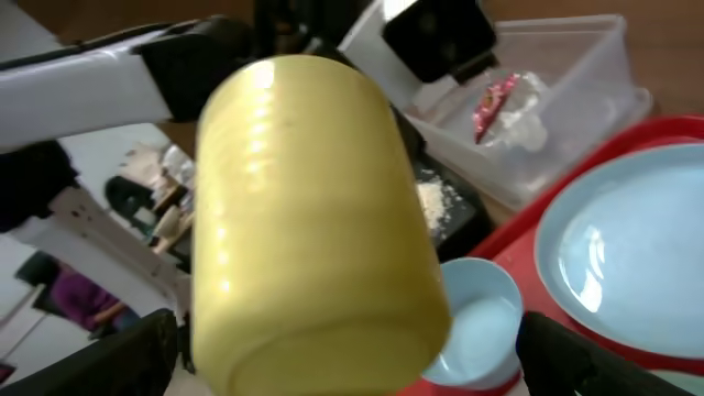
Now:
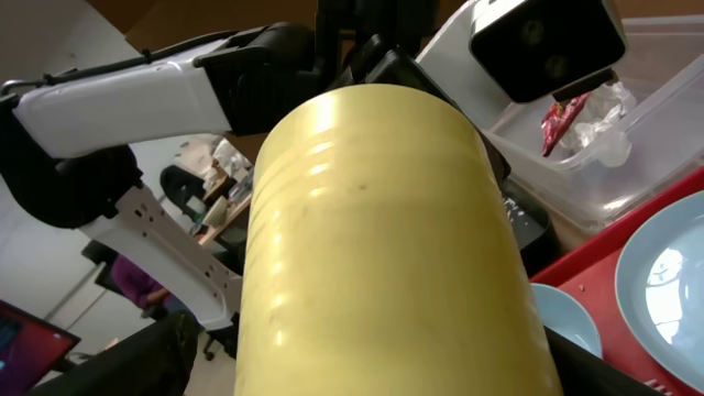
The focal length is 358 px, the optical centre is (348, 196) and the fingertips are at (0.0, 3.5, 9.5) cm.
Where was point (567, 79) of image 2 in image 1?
[458, 62]
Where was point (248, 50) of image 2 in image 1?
[185, 36]
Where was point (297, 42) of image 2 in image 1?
[233, 33]
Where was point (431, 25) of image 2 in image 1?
[353, 16]
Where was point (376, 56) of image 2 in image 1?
[304, 42]
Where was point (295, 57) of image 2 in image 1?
[231, 45]
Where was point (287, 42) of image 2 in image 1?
[224, 32]
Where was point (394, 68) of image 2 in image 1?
[319, 51]
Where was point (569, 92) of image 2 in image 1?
[463, 73]
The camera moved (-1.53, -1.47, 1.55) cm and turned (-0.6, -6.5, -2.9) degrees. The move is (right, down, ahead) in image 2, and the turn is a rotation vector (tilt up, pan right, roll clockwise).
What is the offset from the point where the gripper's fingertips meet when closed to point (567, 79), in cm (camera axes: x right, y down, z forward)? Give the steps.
In image 1: (458, 62)
Lens distortion: small
With the camera's turn undone = (458, 62) rotated by (0.6, 6.5, 2.9) degrees = (512, 59)
Disparity in x = 512 - 567 = -55 px
Pixels from centre = 512 - 348 = 164 px
Depth = (focal length * move right - pixels from centre * move ahead) / disparity = (358 * (-1.53) - 164 * 1.55) / (-55) = (-547.74 - 254.2) / (-55) = -801.94 / (-55) = 14.6 cm
Right of the camera = (x - centre x) * depth / focal length = (567 - 348) * 14.6 / 358 = 8.9 cm
Down from the camera = (y - centre y) * depth / focal length = (79 - 196) * 14.6 / 358 = -4.8 cm
From the fingertips = (right, down, depth) - fingertips = (8.9, -4.8, 14.6) - (0.0, 3.5, 9.5) = (8.9, -8.3, 5.1) cm
Between the fingers? no
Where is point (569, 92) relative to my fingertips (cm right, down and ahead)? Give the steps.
In image 1: (463, 73)
Lens distortion: small
With the camera's turn undone = (463, 73) rotated by (0.6, 6.5, 2.9) degrees = (517, 70)
Disparity in x = 517 - 569 = -52 px
Pixels from centre = 517 - 348 = 169 px
Depth = (focal length * move right - pixels from centre * move ahead) / disparity = (358 * (-1.53) - 169 * 1.55) / (-52) = (-547.74 - 261.95) / (-52) = -809.69 / (-52) = 15.6 cm
Right of the camera = (x - centre x) * depth / focal length = (569 - 348) * 15.6 / 358 = 9.6 cm
Down from the camera = (y - centre y) * depth / focal length = (92 - 196) * 15.6 / 358 = -4.5 cm
From the fingertips = (right, down, depth) - fingertips = (9.6, -4.5, 15.6) - (0.0, 3.5, 9.5) = (9.6, -8.0, 6.1) cm
Between the fingers? no
